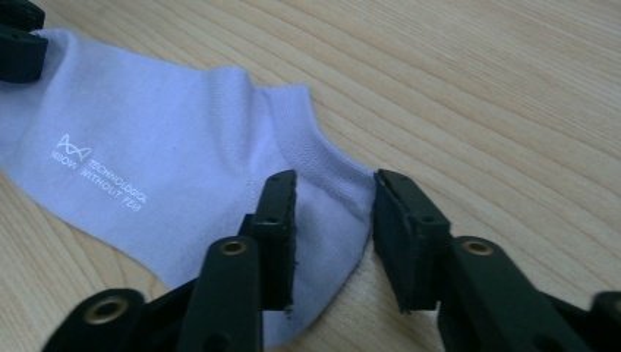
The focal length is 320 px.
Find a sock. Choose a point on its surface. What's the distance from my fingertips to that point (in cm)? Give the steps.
Where the fingertips would meet: pixel (335, 194), depth ≈ 11.2 cm
Sock: pixel (147, 143), depth ≈ 13.1 cm
Ahead = object depth - fingertip depth = 13.1 - 11.2 = 1.9 cm
Right of the fingertips ≈ -7.6 cm
Down from the fingertips ≈ -2.0 cm
Distance = √(ahead² + right² + down²) = √(1.9² + (-7.6)² + (-2.0)²) = 8.1 cm
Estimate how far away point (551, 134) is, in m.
0.118
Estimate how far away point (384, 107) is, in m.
0.131
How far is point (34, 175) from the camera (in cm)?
12.5
